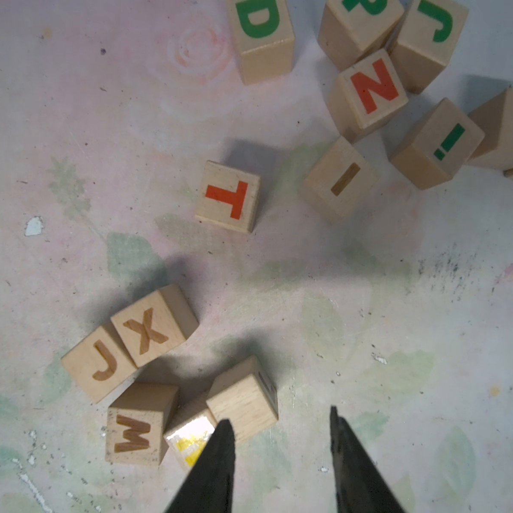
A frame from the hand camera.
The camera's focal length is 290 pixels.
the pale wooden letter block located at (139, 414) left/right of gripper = left
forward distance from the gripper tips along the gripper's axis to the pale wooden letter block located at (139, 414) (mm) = 43
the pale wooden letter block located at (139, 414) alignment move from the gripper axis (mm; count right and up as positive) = (-78, -50)
